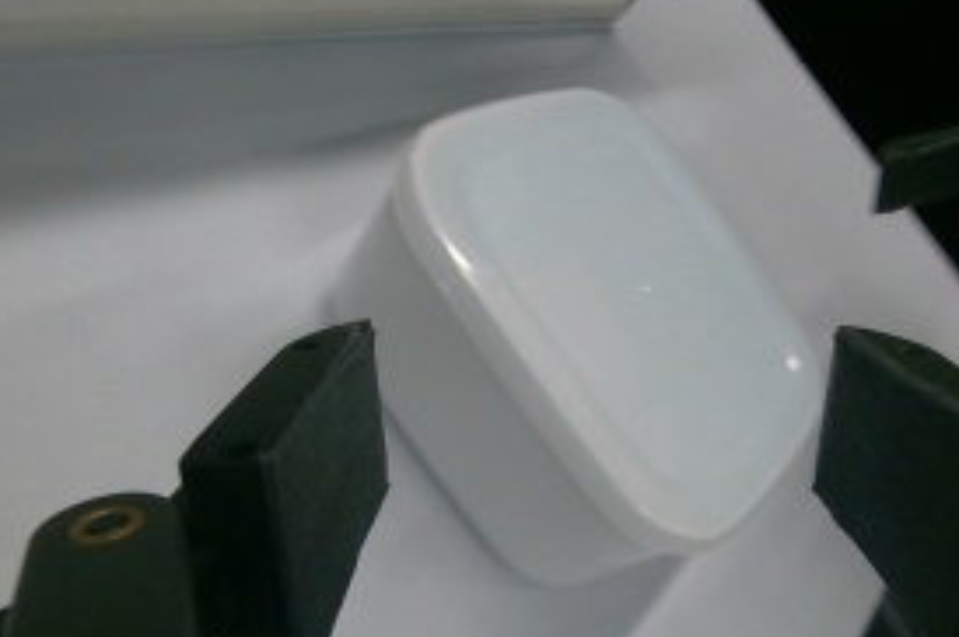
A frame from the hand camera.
Along the viewing direction, how far away is the white container located at (600, 379) (cm)? Tell me briefly.
=> The depth is 17.6 cm.
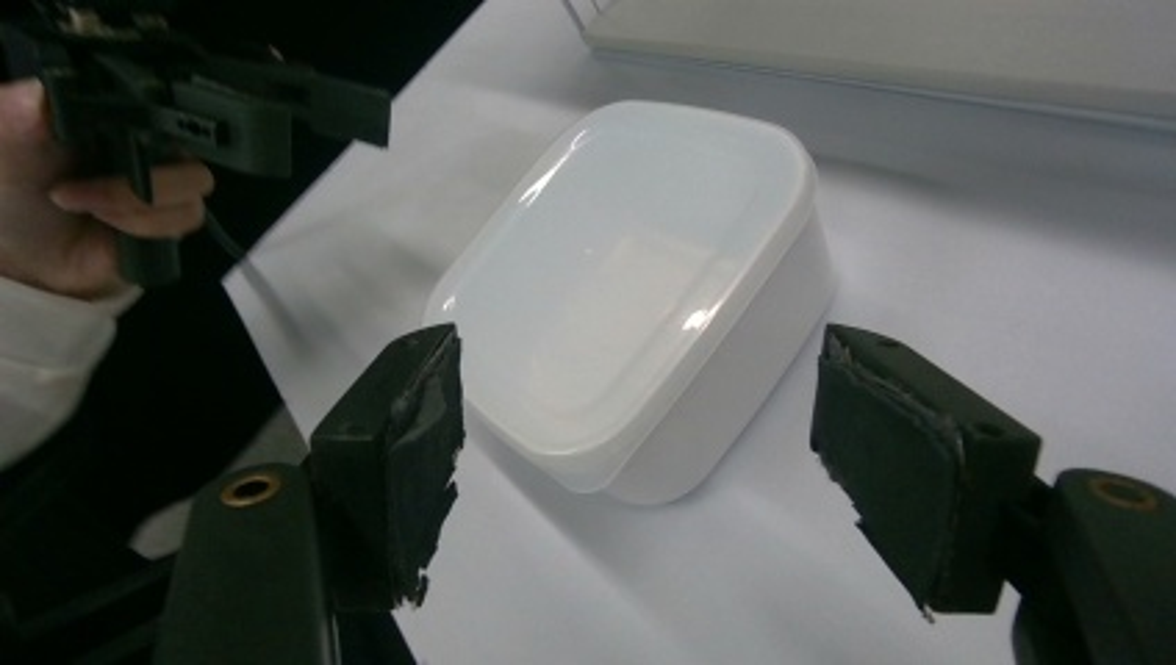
Along the viewing direction, how far away is the white container located at (633, 292) (cm)? Tell me briefly.
=> The depth is 17.5 cm.
